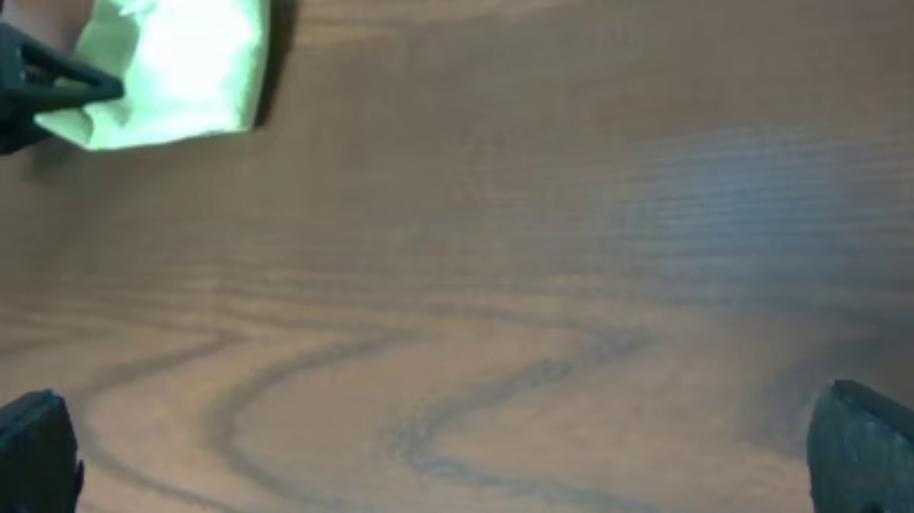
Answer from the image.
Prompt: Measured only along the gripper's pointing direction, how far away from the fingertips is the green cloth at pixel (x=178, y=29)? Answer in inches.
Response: 14.7 inches

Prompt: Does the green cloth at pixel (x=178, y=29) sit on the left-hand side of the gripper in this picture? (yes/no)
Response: yes

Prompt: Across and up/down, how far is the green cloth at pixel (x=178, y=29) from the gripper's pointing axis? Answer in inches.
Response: left by 6.0 inches / down by 1.6 inches

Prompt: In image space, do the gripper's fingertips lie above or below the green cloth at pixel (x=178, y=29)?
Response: below

